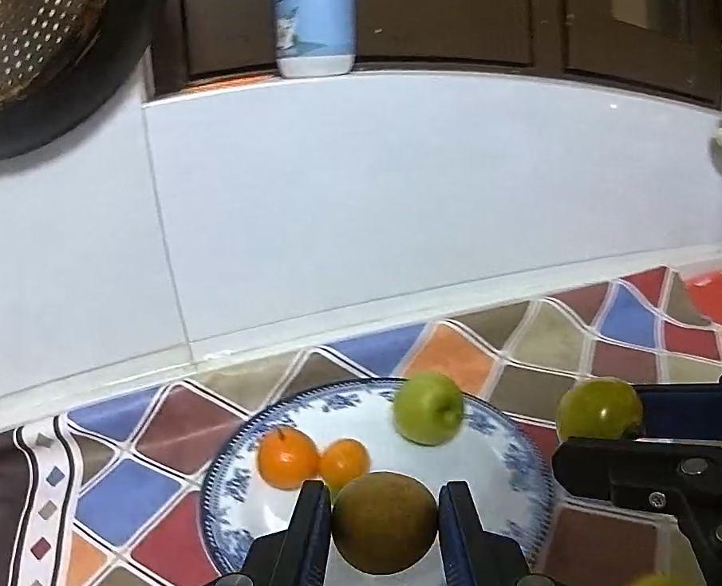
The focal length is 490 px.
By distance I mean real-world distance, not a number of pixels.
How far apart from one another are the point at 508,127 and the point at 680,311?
11.70 inches

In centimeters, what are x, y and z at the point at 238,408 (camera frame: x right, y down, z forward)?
(-9.5, 8.7, 36.1)

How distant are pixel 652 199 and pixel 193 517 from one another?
1.837ft

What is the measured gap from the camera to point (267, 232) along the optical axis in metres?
0.360

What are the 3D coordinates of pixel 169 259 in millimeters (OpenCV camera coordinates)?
(-140, -28, 340)

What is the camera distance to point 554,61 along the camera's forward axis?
46.1cm

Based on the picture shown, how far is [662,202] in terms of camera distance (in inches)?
19.73

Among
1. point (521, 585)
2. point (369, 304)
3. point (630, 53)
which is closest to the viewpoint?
point (521, 585)

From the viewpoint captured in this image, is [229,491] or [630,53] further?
[630,53]

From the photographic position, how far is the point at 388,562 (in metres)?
0.106

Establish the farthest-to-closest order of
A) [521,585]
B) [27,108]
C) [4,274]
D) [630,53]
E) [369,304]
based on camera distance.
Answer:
[630,53]
[369,304]
[4,274]
[27,108]
[521,585]

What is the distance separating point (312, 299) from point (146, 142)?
0.588 feet

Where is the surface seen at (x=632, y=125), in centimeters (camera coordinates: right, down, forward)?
(28.2, -19.0, 44.5)

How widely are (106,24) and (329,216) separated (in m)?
0.218

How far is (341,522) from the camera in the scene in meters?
0.109

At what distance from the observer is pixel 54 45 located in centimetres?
22.2

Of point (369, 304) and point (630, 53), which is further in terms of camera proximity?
point (630, 53)

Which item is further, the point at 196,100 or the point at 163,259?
the point at 163,259

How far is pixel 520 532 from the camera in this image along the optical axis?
0.237 metres

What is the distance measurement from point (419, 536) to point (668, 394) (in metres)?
0.091

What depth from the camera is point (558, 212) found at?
1.479ft

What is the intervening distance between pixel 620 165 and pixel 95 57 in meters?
0.481

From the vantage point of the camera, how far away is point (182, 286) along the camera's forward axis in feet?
1.149
